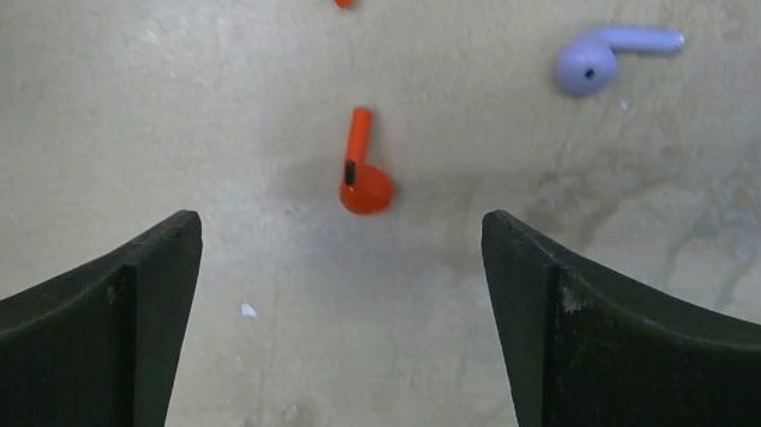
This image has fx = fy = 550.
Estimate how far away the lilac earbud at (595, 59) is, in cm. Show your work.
True size: about 3.2 cm
Opposite edges: (555, 79), (662, 28)
Apparent size = sqrt((662 - 555)^2 + (79 - 28)^2) = 119 px
Distance from the camera = focal length * true size / apparent size = 550 * 3.2 / 119 = 14.8 cm
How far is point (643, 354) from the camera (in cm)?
7.0
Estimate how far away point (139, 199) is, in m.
0.192
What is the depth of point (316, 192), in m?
0.181
